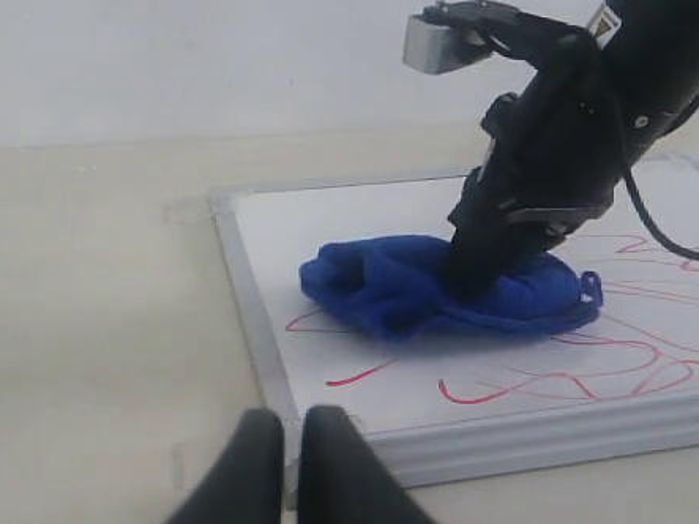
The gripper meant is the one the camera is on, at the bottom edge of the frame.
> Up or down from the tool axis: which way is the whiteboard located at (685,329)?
down
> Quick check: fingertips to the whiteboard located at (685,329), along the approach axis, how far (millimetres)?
307
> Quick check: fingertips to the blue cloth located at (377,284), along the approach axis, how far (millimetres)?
293
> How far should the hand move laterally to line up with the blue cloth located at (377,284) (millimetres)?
right by 43
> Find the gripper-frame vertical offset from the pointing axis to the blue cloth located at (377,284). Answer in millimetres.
down by 71
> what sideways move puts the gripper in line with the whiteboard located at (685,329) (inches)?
right by 8.6
